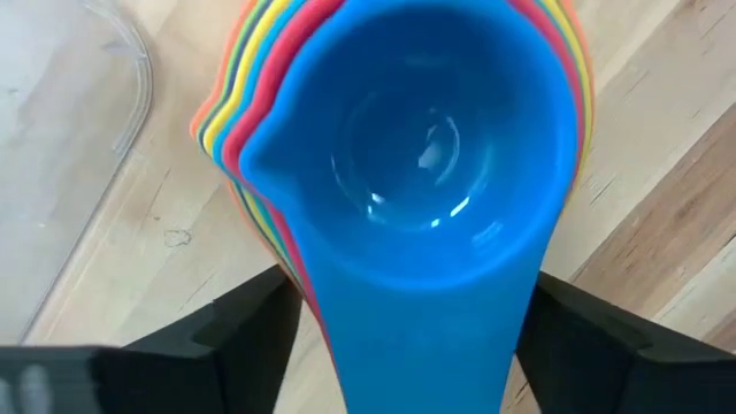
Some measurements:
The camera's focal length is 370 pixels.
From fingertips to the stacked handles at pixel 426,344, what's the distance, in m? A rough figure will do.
0.03

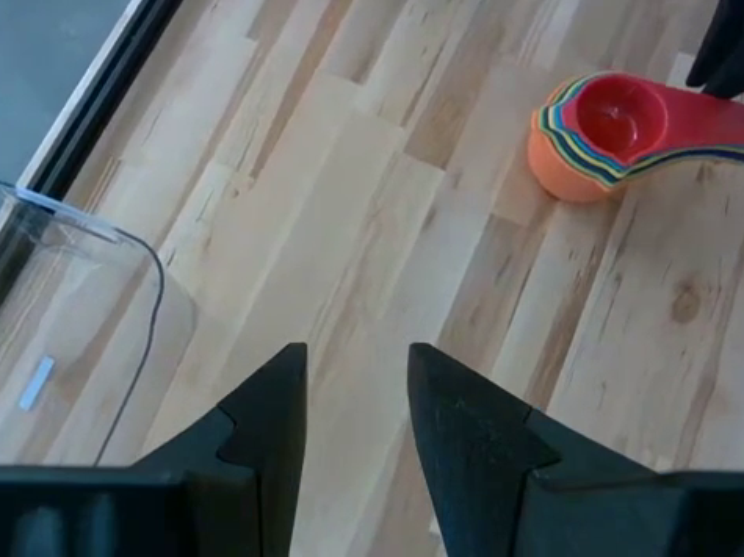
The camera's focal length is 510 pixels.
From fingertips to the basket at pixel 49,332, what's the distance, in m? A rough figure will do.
0.35

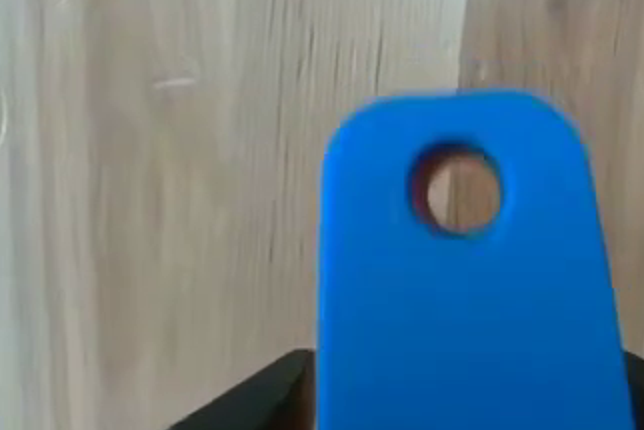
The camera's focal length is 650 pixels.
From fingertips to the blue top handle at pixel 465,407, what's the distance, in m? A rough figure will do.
0.04

